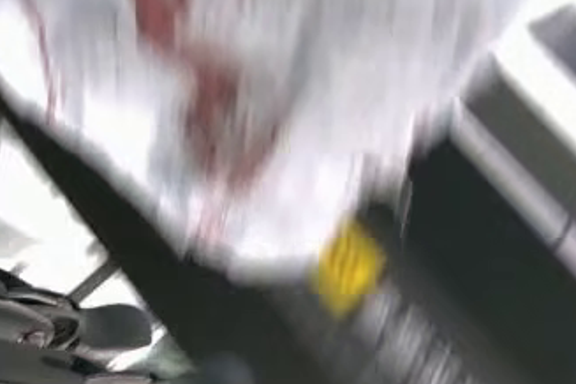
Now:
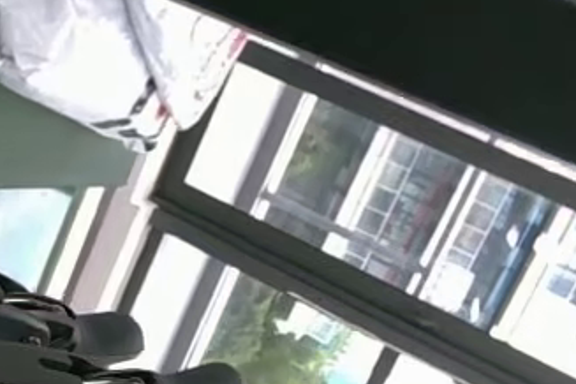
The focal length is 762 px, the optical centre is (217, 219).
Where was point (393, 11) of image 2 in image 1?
out of view
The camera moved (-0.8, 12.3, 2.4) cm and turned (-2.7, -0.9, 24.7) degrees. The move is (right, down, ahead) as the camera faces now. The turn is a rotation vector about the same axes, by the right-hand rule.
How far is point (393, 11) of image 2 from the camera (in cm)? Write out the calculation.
Match in image 1: out of view, so can't triangulate
Depth ≈ 29.6 cm
